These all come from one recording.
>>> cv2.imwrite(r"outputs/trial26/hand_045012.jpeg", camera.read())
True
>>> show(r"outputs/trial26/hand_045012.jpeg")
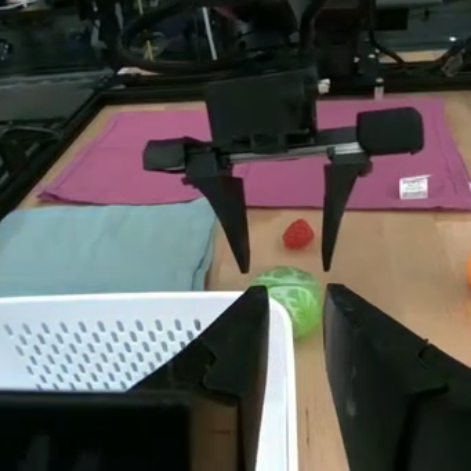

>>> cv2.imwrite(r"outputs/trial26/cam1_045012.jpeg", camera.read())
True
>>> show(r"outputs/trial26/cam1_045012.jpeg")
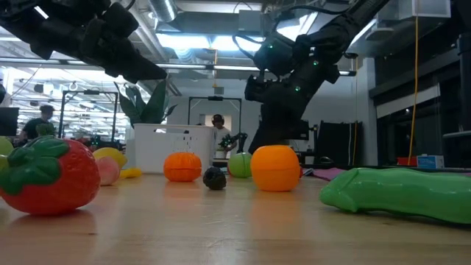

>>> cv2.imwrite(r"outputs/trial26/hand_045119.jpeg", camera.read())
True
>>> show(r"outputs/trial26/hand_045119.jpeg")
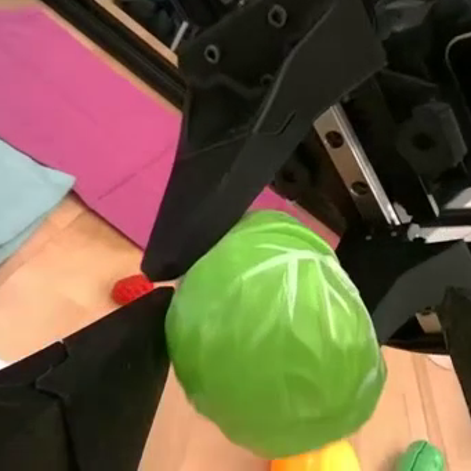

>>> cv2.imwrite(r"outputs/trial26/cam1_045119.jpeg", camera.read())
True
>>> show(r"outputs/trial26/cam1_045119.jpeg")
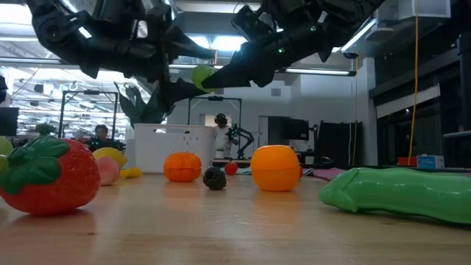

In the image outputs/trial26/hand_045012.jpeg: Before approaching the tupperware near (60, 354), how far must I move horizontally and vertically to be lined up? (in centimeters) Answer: Left 12.7 centimeters / down 10.5 centimeters.
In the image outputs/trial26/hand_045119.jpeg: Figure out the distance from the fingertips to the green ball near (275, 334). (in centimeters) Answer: 3.1 centimeters.
